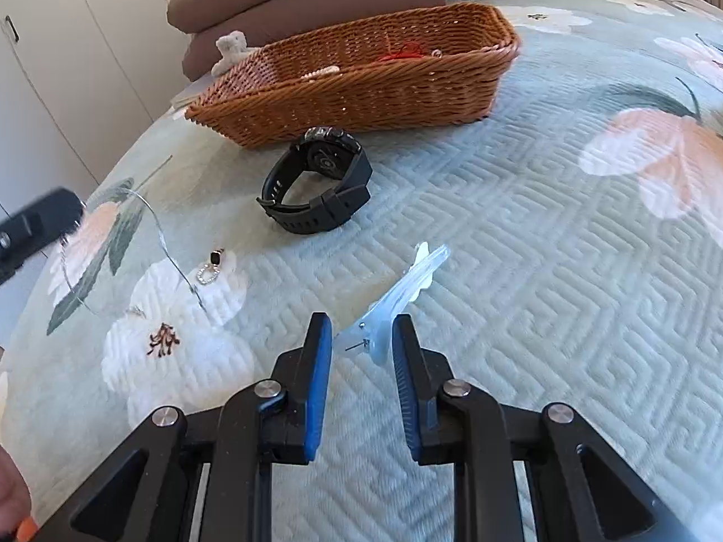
The way the black watch must go, vertically in the frame, to land at the small pendant earring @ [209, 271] is down.
The horizontal direction the small pendant earring must move in the image to reach the black watch is right.
